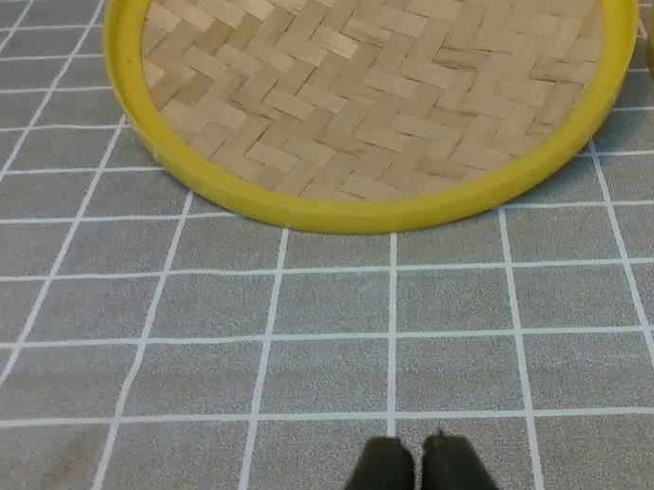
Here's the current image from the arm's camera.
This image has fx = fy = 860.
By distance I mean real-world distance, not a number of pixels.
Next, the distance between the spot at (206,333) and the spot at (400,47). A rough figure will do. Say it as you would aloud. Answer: One hundred ninety-one millimetres.
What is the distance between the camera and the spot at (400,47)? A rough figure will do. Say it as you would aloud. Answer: Four hundred forty-one millimetres.
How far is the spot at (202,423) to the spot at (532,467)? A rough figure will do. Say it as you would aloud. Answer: One hundred thirteen millimetres.
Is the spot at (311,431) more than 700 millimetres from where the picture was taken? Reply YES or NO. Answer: NO.
